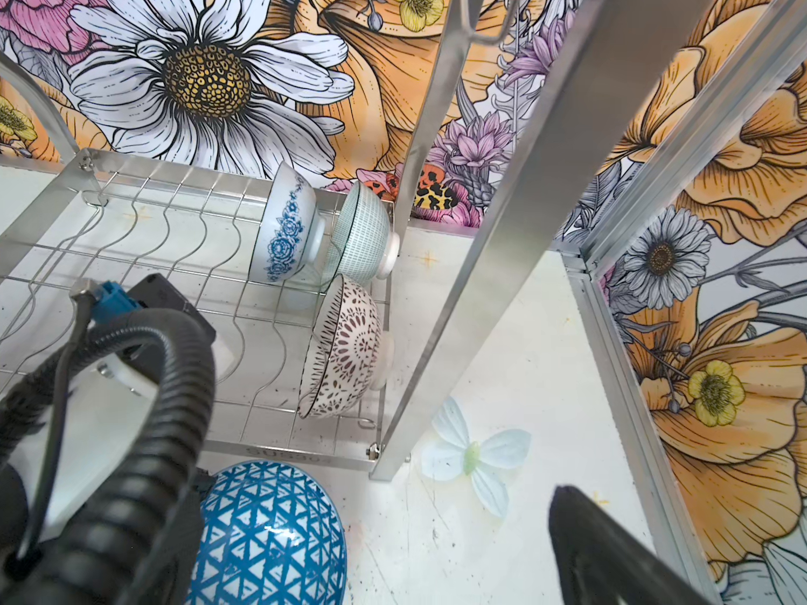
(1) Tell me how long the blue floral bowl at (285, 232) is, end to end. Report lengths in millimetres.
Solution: About 96 millimetres
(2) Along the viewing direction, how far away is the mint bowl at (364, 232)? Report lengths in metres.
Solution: About 0.327 metres
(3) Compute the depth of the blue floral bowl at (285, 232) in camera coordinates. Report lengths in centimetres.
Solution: About 32.5 centimetres
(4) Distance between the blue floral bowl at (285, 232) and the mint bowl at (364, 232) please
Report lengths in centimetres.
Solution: About 7.2 centimetres
